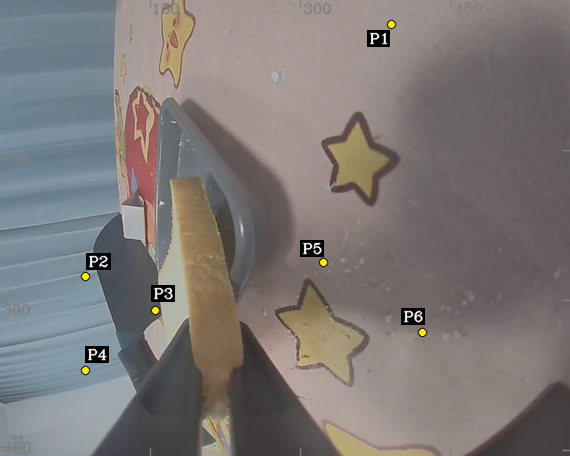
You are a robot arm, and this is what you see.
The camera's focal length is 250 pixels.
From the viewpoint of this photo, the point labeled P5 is 2.9 inches away.
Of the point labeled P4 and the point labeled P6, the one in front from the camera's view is the point labeled P6.
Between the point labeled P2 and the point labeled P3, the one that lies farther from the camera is the point labeled P2.
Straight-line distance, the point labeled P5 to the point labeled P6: 1.3 inches.
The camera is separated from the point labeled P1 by 1.6 inches.
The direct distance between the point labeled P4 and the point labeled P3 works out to 120.1 inches.
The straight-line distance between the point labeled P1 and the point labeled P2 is 63.3 inches.
